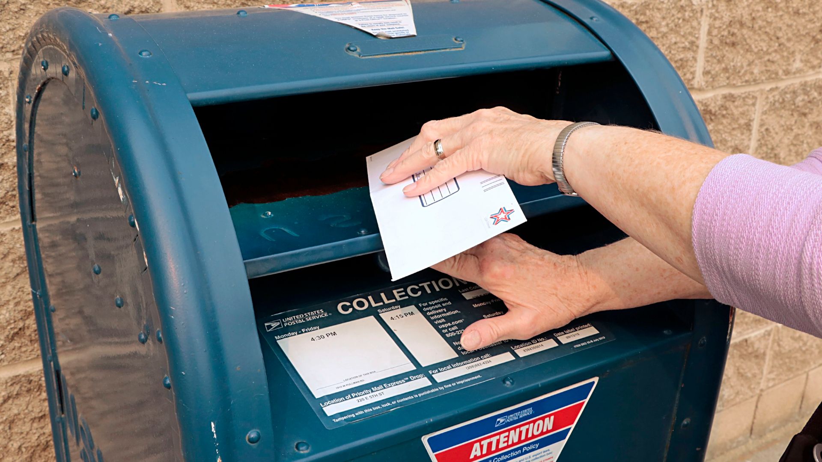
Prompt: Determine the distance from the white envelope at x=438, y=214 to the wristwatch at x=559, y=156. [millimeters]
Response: Roughly 129 millimeters.

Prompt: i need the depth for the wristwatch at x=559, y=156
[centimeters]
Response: Roughly 99.2 centimeters.

